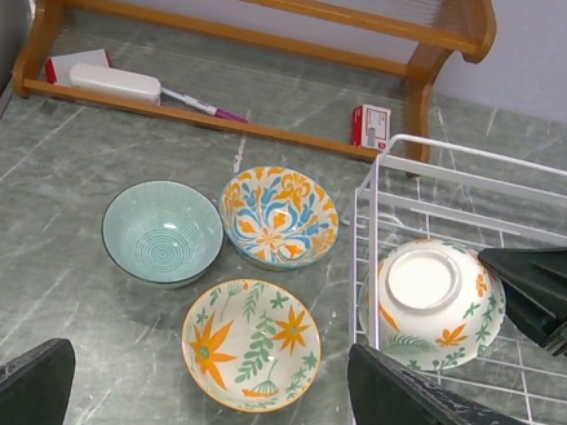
- Are the fingertips left or right of the teal bowl @ (160, 225) from this viewpoint?
- right
- Imagine someone sliding the teal bowl @ (160, 225) over to the cream flowered bowl @ (249, 339). Right or left, in the image?
- right
- How far should the floral bowl @ (279, 216) move left/right, up/down and forward/back, in the camera's frame, to reach where the cream flowered bowl @ (249, 339) is?
- 37 mm to the left, 126 mm down, 70 mm back
- Would the fingertips overshoot the level of the teal bowl @ (160, 225) were the gripper moved 430 mm forward along its axis? (yes/no)
- yes
- Measured from the cream flowered bowl @ (249, 339), is the teal bowl @ (160, 225) up or down in the camera frame?
- up
